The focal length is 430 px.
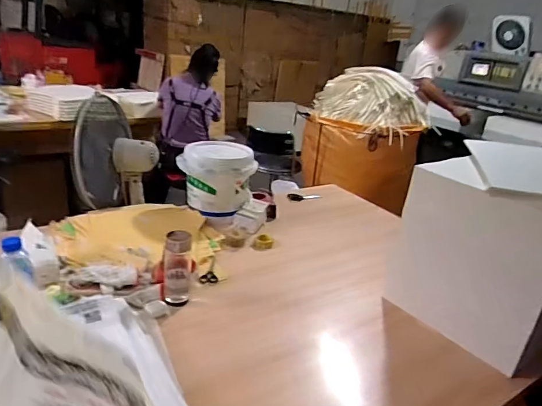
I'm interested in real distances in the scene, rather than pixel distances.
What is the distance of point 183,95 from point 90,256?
1.494 m

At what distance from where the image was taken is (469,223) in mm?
1058

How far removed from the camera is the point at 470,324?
3.750ft

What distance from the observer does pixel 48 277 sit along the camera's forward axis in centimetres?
107.5

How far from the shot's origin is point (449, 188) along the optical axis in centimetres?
104.8

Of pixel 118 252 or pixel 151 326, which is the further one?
pixel 118 252

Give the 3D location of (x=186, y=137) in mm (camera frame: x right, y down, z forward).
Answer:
(-510, -396, 2584)

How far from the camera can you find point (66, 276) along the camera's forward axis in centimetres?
110.2

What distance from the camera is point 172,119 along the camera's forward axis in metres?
2.532

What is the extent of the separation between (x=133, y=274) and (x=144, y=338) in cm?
23.4

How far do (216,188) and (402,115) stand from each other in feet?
5.219

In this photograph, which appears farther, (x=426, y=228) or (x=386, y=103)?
(x=386, y=103)

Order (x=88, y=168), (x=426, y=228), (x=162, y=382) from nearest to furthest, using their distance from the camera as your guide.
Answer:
(x=162, y=382), (x=426, y=228), (x=88, y=168)

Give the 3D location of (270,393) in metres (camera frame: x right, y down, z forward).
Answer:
(-0.002, 0.430, 0.979)

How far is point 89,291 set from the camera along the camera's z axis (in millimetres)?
1050

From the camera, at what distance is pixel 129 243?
4.217ft

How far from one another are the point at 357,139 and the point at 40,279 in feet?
6.036

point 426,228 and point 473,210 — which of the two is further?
point 426,228

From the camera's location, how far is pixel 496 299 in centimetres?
103.3

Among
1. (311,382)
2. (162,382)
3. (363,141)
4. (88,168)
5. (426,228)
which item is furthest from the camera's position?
(363,141)

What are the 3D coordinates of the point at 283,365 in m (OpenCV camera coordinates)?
(0.028, 0.371, 0.986)

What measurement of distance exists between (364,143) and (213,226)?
50.40 inches

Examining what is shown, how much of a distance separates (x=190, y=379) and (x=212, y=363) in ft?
0.203
